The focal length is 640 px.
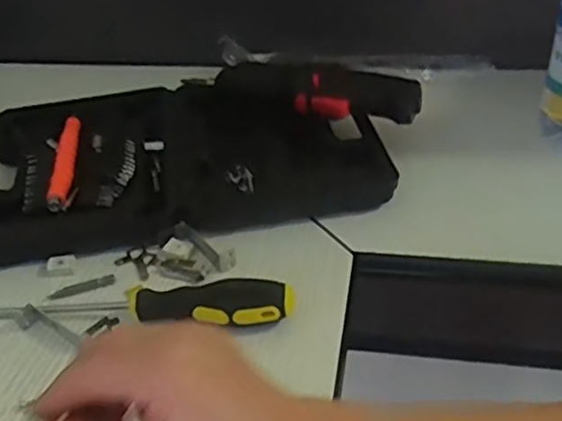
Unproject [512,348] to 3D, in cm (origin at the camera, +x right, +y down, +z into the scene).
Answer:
(19.9, 11.9, 55.3)

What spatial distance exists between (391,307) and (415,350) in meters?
0.08

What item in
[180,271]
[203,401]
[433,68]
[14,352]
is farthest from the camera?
[433,68]

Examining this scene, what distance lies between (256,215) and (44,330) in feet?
0.60

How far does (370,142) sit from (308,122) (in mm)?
58

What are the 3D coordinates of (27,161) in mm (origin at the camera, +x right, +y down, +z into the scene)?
(-219, -42, 553)

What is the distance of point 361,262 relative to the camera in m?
0.47

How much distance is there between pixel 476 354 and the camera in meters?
0.57

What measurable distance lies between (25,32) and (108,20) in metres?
0.11

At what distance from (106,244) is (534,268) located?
12.31 inches

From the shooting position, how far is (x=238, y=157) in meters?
0.55

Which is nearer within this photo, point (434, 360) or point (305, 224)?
point (305, 224)

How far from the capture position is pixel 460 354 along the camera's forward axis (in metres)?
0.57

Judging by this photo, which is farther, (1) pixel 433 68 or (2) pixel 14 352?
(1) pixel 433 68

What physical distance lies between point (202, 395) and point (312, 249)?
0.25 metres

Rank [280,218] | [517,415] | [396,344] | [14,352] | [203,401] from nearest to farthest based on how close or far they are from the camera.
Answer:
[203,401], [517,415], [14,352], [280,218], [396,344]

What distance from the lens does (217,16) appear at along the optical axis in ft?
2.47

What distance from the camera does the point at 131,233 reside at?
1.614 ft

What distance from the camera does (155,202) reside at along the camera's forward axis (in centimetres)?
50.6

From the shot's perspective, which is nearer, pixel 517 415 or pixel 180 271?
pixel 517 415

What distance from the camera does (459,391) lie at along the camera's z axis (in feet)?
1.85

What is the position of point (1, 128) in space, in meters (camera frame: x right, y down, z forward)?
(-0.264, -0.077, 0.604)

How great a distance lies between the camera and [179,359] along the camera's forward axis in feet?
0.81
